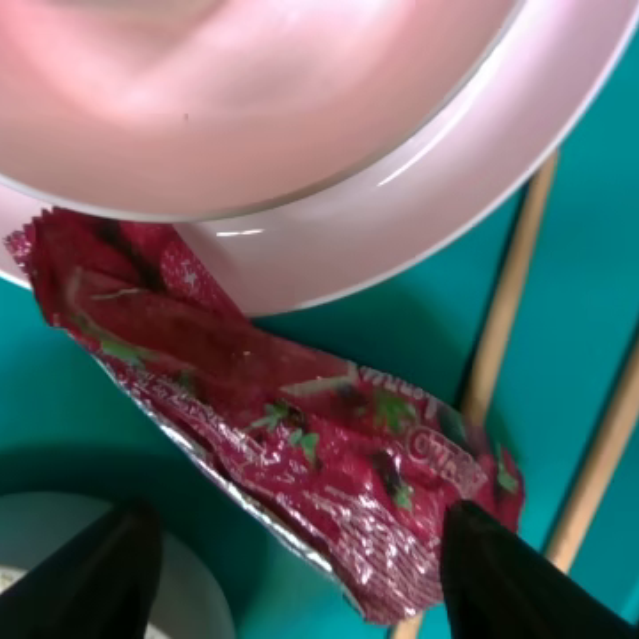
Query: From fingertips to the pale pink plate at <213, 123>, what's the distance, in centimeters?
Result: Looks like 8.7 centimeters.
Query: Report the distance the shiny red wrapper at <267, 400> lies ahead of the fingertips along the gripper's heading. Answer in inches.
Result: Approximately 0.9 inches.
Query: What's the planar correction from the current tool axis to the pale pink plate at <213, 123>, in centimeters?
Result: It's 1.9 centimeters left and 5.5 centimeters up in the gripper's frame.
